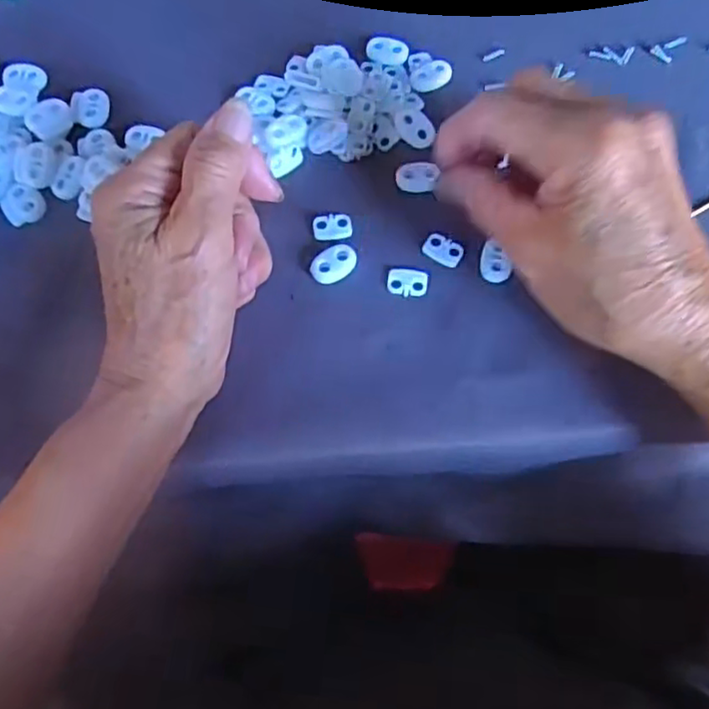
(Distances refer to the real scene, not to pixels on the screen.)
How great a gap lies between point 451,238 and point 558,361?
0.255 ft

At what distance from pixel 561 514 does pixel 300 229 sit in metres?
0.210

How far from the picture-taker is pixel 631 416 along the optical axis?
0.968ft

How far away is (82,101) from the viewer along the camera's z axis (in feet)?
1.136

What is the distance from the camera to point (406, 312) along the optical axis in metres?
0.312

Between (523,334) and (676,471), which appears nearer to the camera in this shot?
(523,334)

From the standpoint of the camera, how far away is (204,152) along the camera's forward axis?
0.828ft

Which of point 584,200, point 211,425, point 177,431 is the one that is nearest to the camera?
point 584,200

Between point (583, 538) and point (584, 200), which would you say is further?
point (583, 538)

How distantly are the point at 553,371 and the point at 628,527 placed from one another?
0.399 feet

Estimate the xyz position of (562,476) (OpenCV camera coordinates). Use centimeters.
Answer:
(11.4, 6.7, 36.9)

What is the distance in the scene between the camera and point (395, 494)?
36.5 centimetres

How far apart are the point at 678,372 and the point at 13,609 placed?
25.1cm

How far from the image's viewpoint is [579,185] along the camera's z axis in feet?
0.762

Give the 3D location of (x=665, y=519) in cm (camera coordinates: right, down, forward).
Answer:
(16.2, 8.6, 35.0)

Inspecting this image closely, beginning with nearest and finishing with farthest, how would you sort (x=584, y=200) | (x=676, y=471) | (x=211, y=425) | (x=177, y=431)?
(x=584, y=200) < (x=177, y=431) < (x=211, y=425) < (x=676, y=471)

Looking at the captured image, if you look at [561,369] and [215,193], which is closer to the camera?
[215,193]

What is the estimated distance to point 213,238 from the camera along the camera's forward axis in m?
0.248

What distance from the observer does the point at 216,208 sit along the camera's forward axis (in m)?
0.249

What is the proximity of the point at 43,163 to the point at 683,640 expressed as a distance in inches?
16.06

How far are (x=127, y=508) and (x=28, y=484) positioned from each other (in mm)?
37

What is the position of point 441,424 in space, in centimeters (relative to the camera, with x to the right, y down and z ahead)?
(3.9, 3.1, 30.2)

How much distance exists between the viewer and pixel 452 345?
303mm
